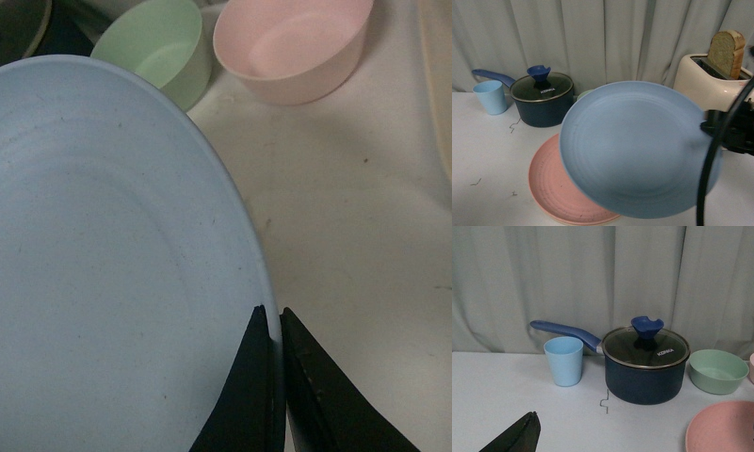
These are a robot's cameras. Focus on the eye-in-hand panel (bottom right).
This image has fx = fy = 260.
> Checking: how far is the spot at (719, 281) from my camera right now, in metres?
0.517 metres
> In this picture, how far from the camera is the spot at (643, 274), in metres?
0.529 metres
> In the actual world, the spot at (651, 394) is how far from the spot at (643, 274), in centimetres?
23.7 centimetres
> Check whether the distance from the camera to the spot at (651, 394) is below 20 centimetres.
No
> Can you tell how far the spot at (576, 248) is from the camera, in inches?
20.2 inches
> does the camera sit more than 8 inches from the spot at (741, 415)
Yes
